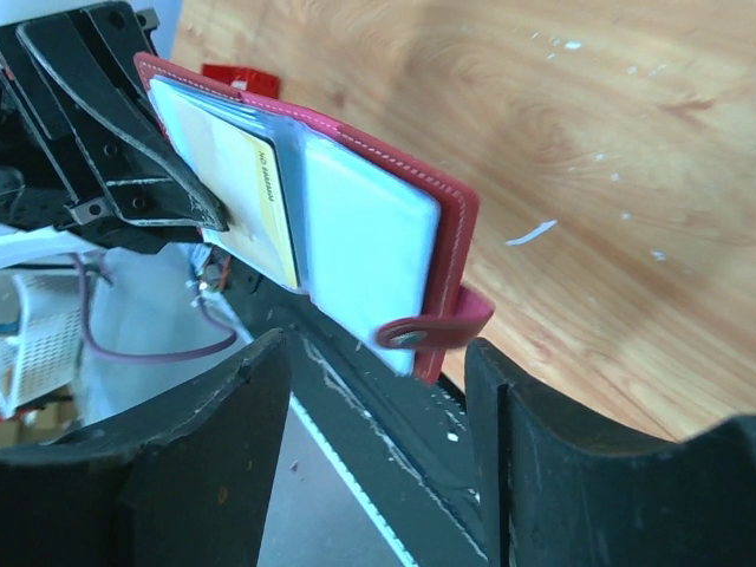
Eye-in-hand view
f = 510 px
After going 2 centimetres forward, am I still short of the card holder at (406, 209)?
yes
